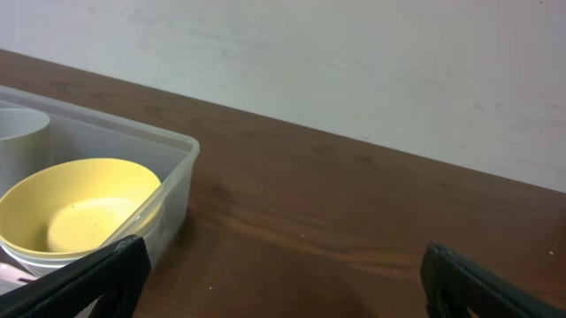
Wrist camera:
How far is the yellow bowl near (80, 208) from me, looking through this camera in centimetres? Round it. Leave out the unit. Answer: 26
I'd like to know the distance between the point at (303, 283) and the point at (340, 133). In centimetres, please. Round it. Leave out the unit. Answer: 37
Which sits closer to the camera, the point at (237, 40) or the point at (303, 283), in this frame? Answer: point at (303, 283)
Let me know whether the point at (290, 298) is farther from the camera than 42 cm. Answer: No
